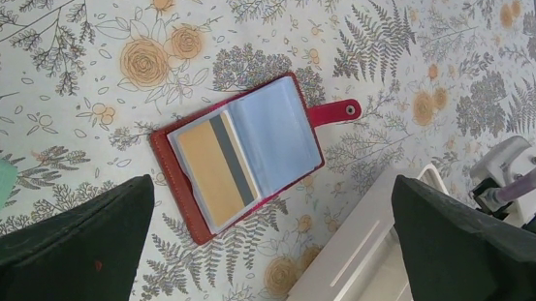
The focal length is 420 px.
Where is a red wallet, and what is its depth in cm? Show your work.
Location: (343, 110)
Endpoints: (171, 190), (360, 105)
Size in the image = √((360 − 171)² + (190 − 105)²) = 207 px
Actual size ≈ 19.9 cm
Distance = focal length × actual size ÷ size in the image = 420 × 19.9 ÷ 207 = 40.4 cm
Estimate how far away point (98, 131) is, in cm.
31.1
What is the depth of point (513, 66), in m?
0.70
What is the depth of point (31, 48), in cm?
28.6
